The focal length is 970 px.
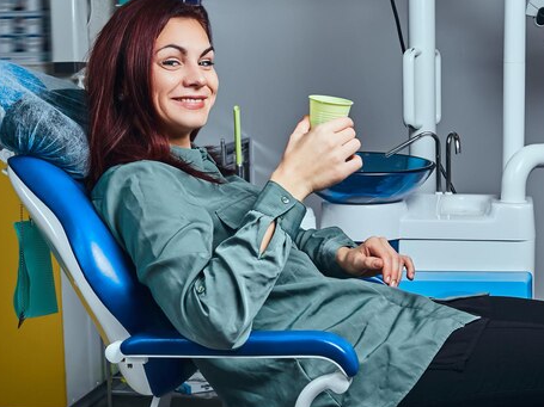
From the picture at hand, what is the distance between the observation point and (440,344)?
1.44 meters

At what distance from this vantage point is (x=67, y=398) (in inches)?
111

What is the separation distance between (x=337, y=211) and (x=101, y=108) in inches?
39.4

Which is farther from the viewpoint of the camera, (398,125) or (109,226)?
(398,125)

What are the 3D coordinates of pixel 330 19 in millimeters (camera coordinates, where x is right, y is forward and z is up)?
(190, 3143, 596)

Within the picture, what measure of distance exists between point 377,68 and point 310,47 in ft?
0.75

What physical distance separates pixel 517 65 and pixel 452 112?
2.05 ft

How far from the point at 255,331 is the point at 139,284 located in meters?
0.19

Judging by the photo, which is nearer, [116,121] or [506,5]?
[116,121]

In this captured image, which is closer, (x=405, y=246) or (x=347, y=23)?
(x=405, y=246)

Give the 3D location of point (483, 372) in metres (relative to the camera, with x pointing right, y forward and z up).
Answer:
(0.31, 1.39, -0.25)

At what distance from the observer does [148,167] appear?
1.41 m

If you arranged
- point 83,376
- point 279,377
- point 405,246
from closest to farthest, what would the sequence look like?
1. point 279,377
2. point 405,246
3. point 83,376

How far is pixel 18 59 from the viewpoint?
10.5 feet

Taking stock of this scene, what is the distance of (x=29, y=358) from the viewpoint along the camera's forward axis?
282 centimetres

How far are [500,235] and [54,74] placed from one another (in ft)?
5.12

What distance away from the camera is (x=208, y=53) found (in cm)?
160

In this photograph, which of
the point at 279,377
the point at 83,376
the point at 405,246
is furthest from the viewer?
the point at 83,376

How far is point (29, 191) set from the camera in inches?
56.2

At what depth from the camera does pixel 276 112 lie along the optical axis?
126 inches

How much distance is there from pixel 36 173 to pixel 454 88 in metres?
1.94

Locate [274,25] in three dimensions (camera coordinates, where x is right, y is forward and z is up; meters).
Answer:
(0.01, 3.17, 0.58)

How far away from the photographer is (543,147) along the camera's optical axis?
7.90ft
